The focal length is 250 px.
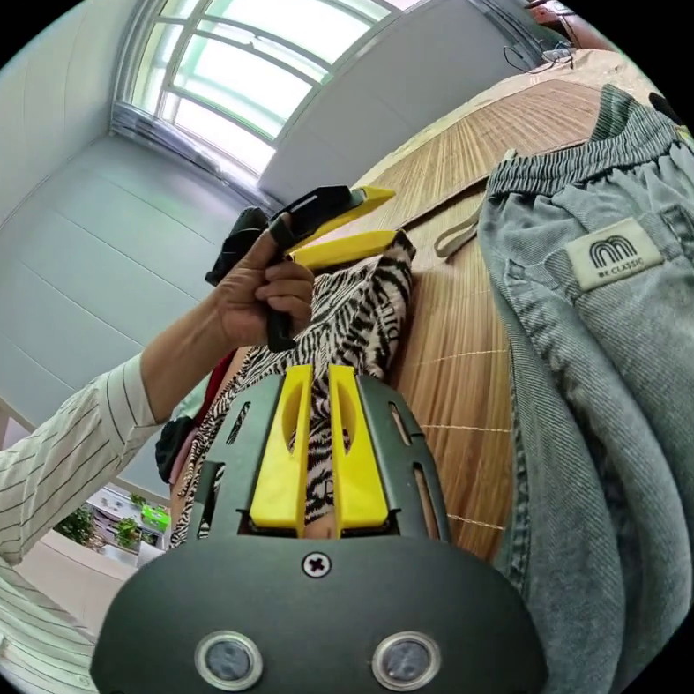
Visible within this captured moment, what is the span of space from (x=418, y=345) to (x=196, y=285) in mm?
2080

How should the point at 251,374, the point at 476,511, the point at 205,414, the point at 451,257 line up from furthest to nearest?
the point at 205,414 > the point at 251,374 > the point at 451,257 > the point at 476,511

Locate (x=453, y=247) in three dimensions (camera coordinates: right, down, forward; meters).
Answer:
(0.123, -0.116, 0.262)

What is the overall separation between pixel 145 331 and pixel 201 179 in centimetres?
161.3

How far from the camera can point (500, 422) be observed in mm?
131

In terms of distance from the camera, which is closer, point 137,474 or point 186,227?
point 137,474

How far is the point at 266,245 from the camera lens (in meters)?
0.207

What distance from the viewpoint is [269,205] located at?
6.679 ft

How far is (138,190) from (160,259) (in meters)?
0.845

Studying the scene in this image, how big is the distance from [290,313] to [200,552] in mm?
203

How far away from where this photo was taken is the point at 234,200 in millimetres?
2076

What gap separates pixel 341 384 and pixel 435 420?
0.100m

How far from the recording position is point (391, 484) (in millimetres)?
64

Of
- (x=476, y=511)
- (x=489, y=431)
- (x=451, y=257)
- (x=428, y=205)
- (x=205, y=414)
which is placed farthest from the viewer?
(x=205, y=414)

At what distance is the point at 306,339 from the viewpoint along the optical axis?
1.321ft

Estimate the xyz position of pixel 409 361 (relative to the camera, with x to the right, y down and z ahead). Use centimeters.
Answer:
(5.8, 1.2, 22.4)

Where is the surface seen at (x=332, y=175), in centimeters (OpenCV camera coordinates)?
(-8.2, -136.2, 171.1)

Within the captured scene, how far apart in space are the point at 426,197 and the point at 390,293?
264mm

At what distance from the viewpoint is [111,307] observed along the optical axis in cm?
131.3

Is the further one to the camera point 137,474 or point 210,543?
point 137,474

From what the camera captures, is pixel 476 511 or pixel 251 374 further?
pixel 251 374

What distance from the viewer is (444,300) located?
23.1 centimetres

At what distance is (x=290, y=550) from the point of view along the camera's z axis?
0.041m
